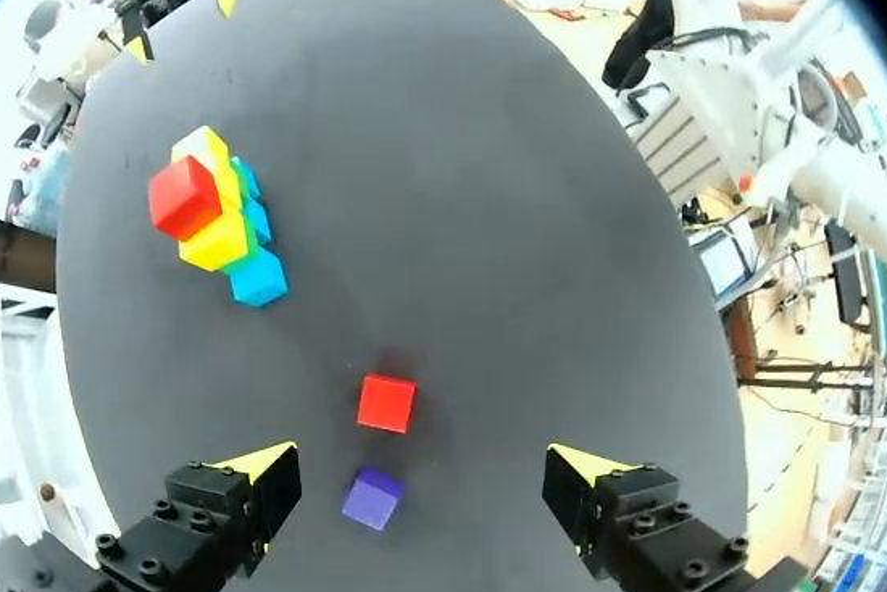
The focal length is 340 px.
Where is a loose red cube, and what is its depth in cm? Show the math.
Location: (384, 402)
Edge pixels: (360, 399), (413, 408)
Span in pixels = √((413 - 360)² + (408 - 399)²) = 54 px
Physical span ≈ 3.3 cm
Depth = focal length × physical span / span in pixels = 340 × 3.3 / 54 = 20.8 cm
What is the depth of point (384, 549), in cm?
22.1
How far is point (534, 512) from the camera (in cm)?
22.0
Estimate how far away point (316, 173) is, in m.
0.25
